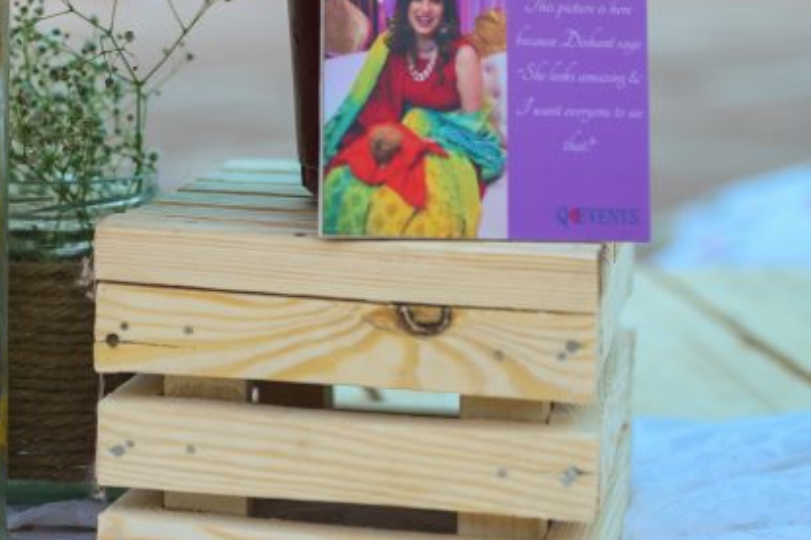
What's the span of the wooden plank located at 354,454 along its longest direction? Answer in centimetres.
16.6

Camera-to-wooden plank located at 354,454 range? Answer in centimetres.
108.7

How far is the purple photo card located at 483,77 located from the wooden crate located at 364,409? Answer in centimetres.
14.4

